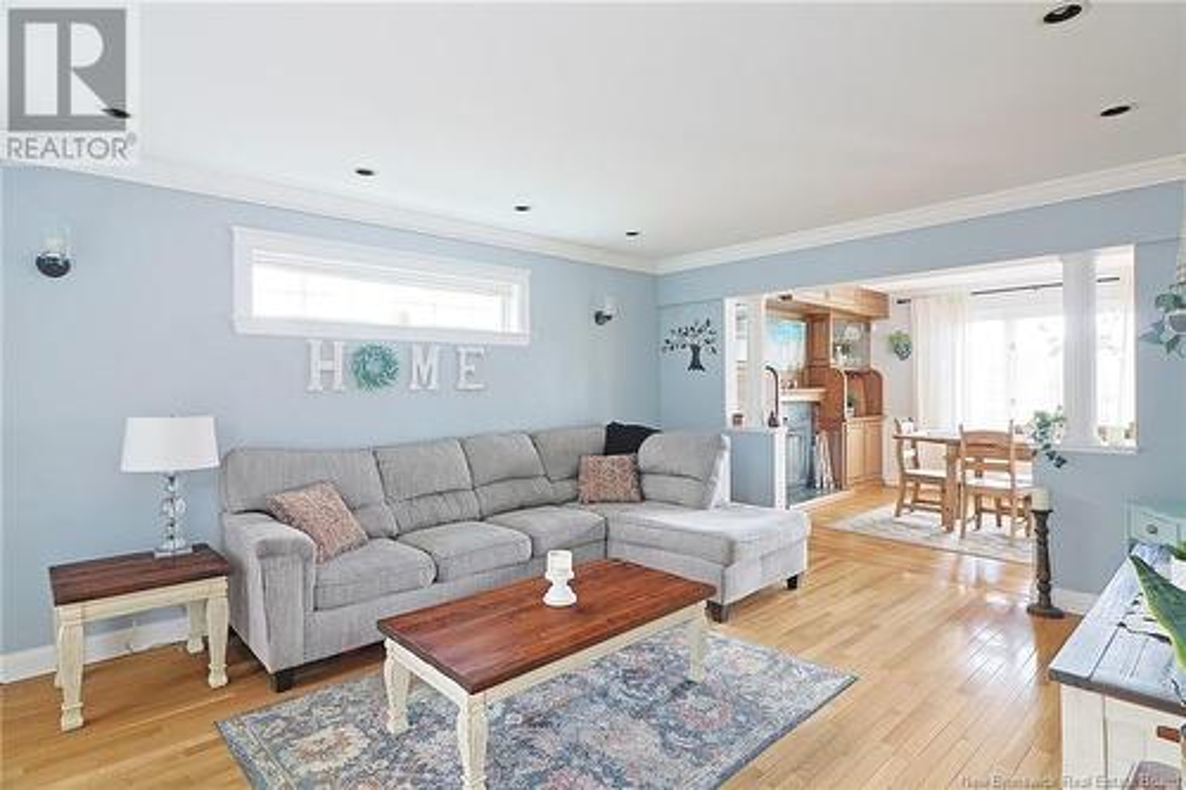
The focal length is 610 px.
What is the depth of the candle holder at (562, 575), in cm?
247.5
